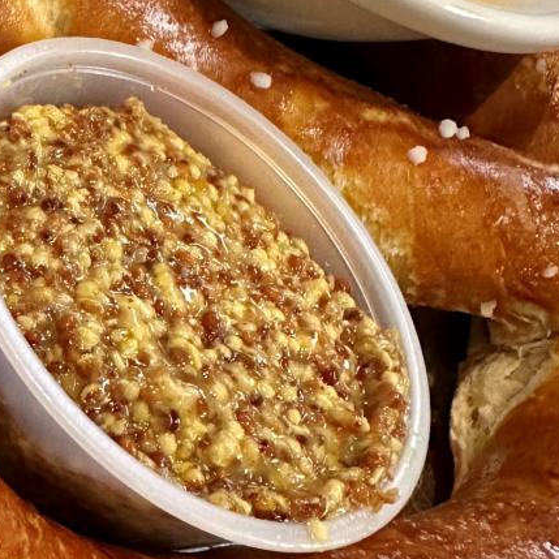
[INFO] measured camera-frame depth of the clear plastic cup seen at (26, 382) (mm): 190
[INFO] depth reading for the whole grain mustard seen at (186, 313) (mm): 201
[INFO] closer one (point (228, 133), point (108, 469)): point (108, 469)
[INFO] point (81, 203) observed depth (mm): 202
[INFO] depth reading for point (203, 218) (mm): 211
